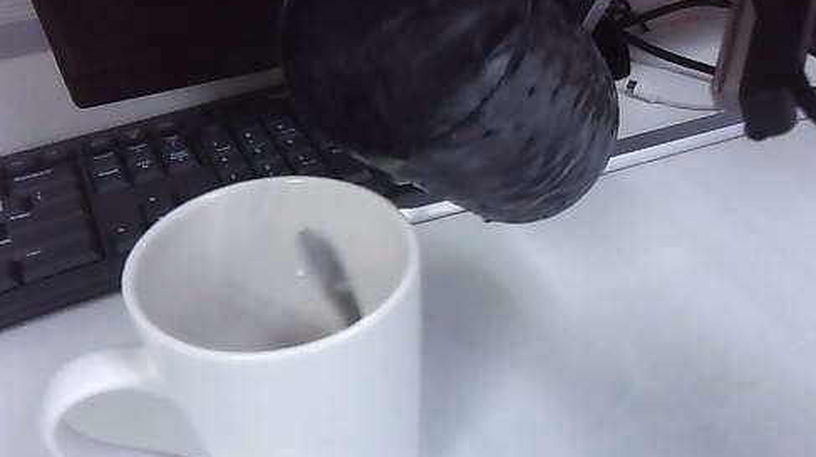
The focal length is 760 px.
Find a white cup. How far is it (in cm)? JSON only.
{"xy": [297, 399], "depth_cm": 21.1}
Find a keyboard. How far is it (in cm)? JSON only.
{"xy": [29, 235], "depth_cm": 38.8}
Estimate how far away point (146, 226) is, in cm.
39.3
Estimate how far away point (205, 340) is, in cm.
25.7
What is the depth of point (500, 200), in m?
0.23
